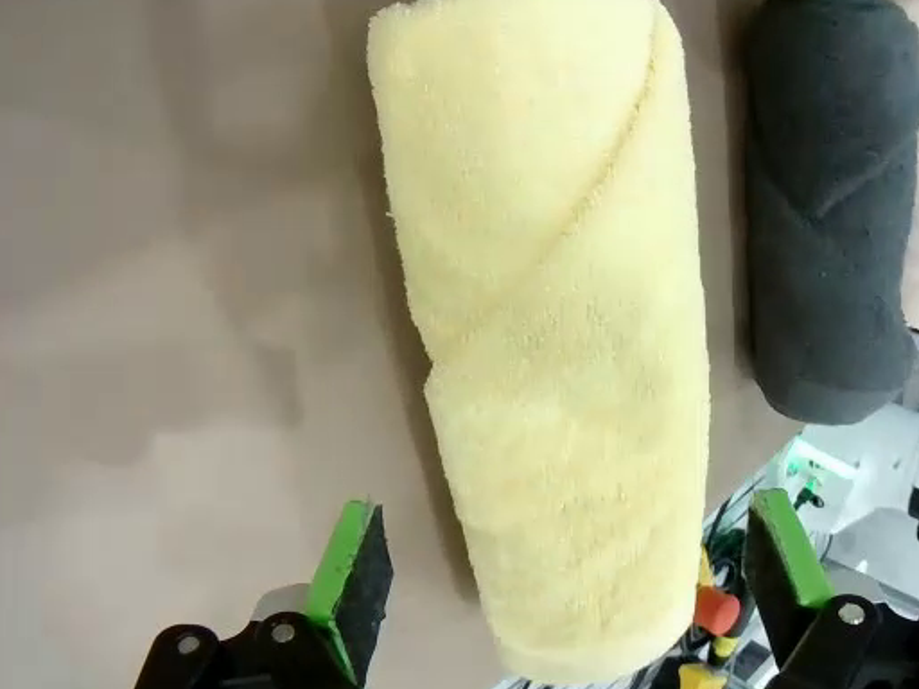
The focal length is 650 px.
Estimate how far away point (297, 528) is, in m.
0.181
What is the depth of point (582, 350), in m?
0.149
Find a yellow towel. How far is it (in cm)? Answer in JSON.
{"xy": [550, 304], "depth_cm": 14.2}
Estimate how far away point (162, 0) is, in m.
0.120
